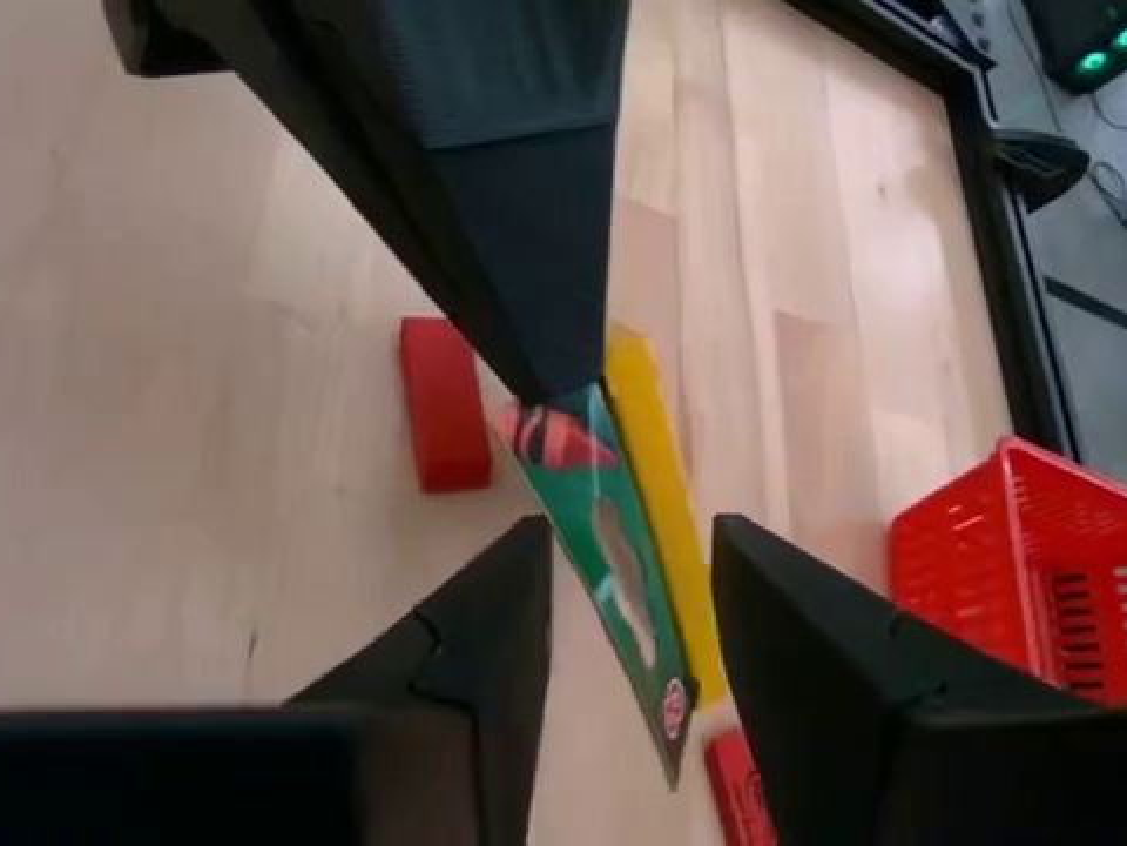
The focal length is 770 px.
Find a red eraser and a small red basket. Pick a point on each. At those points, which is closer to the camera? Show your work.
Red eraser: pixel (444, 407), depth ≈ 21.4 cm
Small red basket: pixel (1045, 562), depth ≈ 31.8 cm
Compare the depths: 21.4 < 31.8
Closer to the camera: red eraser
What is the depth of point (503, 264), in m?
0.097
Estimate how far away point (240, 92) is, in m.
0.221
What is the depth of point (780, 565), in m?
0.087
